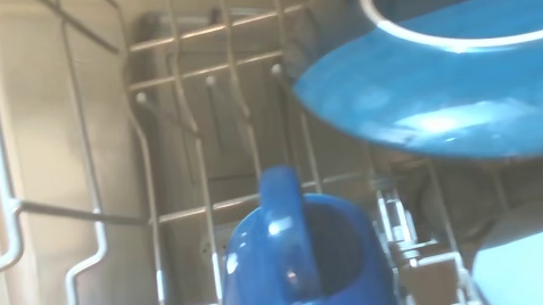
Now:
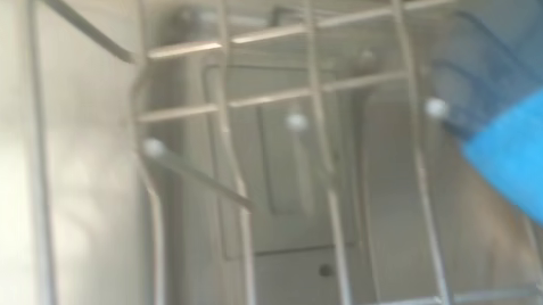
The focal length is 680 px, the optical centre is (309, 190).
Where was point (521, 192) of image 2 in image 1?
[315, 107]
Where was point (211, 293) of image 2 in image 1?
[184, 205]
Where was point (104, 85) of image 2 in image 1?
[100, 72]
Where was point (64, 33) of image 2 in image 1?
[71, 39]
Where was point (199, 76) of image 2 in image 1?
[164, 62]
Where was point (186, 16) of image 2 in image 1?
[150, 20]
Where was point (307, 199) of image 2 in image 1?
[245, 141]
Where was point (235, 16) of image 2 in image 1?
[184, 17]
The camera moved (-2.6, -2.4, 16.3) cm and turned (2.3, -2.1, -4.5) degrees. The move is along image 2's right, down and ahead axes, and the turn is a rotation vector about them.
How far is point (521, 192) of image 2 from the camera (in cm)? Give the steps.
Same point in image 1: (315, 107)
Lens distortion: small
Corrected for the turn = (315, 107) rotated by (-2.3, 2.1, 4.5) degrees = (345, 136)
Shift in x = 345 − 521 = -176 px
Pixels from centre = 345 − 309 = 36 px
Depth = (focal length × move right − pixels from centre × move ahead) / shift = (680 × (-2.6) − 36 × 16.3) / (-176) = (-1768 − 586.8) / (-176) = -2354.8 / (-176) = 13.4 cm
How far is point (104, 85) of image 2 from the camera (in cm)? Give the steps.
Same point in image 1: (100, 72)
Lens distortion: small
Corrected for the turn = (100, 72) rotated by (-2.3, 2.1, 4.5) degrees = (137, 86)
Shift in x = 137 − 104 = 33 px
Pixels from centre = 137 − 309 = -172 px
Depth = (focal length × move right − pixels from centre × move ahead) / shift = (680 × (-2.6) − (-172) × 16.3) / 33 = (-1768 − (-2803.6)) / 33 = 1035.6 / 33 = 31.4 cm
